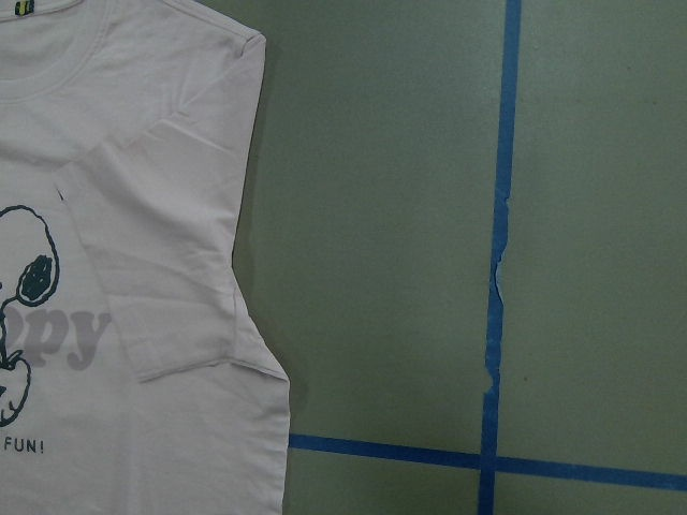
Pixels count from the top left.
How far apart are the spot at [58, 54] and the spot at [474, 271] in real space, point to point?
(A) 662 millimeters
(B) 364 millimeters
B
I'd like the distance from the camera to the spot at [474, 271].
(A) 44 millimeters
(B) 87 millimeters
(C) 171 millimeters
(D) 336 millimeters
D
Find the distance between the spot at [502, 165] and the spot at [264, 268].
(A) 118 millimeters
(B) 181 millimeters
B
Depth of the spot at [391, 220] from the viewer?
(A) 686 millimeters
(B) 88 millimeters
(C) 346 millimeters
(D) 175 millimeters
C
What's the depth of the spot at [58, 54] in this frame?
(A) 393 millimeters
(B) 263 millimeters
A
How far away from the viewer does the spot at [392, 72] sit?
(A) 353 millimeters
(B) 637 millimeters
A
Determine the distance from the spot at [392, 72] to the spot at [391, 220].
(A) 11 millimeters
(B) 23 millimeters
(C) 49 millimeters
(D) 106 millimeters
D
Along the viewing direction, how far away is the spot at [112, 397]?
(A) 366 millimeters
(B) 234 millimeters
A
